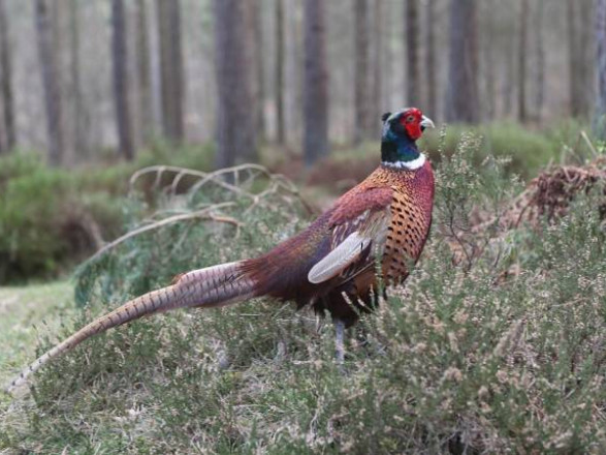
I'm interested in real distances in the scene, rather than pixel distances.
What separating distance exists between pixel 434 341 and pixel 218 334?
1.37m

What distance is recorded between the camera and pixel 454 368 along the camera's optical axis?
2381 mm

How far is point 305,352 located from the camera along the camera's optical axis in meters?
3.39

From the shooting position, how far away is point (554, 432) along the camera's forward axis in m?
2.37

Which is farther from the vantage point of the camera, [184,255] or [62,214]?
[62,214]

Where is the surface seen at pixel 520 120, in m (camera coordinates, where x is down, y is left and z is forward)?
(-2.73, -5.56, 20.05)

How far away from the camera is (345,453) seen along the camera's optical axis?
98.8 inches

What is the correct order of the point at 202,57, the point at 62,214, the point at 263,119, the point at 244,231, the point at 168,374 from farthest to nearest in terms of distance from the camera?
the point at 202,57 > the point at 263,119 > the point at 62,214 > the point at 244,231 > the point at 168,374

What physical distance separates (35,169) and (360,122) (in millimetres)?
7183

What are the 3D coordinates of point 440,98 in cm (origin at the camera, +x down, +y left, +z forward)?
(-599, -639, 3640)

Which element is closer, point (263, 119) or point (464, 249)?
point (464, 249)

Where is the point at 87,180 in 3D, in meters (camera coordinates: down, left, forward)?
(-0.69, 3.17, 11.24)

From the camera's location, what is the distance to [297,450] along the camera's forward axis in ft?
8.25

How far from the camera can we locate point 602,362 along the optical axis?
2.89m

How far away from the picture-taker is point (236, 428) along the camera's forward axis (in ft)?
9.31

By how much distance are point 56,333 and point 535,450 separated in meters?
2.77

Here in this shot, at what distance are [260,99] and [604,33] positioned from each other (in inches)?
630

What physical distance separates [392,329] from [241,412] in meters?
0.80

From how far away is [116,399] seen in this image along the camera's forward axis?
3.17 m

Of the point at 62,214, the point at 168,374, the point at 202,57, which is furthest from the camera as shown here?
the point at 202,57

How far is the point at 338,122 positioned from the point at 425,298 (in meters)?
44.5

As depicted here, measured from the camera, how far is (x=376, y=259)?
9.55 feet

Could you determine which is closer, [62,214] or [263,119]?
[62,214]
